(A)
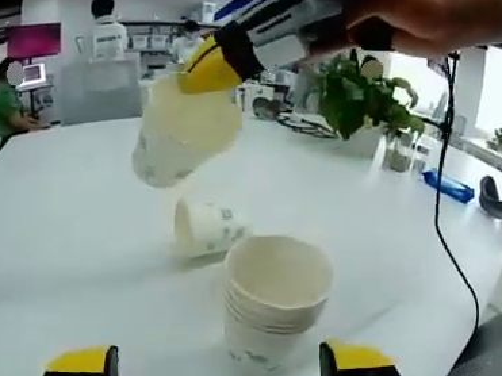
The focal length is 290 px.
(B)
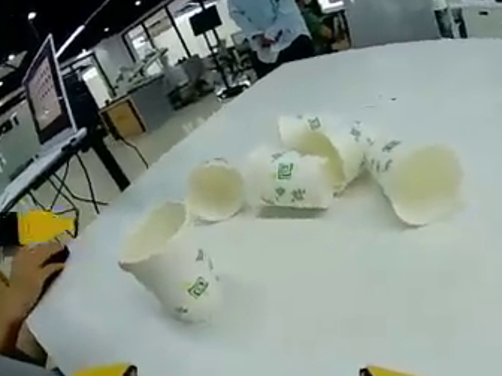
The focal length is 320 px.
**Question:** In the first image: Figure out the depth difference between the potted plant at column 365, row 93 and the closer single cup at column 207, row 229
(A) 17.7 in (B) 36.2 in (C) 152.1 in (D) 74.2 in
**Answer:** (A)

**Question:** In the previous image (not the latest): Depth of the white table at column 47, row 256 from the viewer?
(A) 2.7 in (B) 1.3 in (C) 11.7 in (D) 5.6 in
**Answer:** (C)

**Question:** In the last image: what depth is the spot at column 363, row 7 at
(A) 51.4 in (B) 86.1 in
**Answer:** (A)

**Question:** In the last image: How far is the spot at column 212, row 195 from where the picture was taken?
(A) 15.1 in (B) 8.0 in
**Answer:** (A)

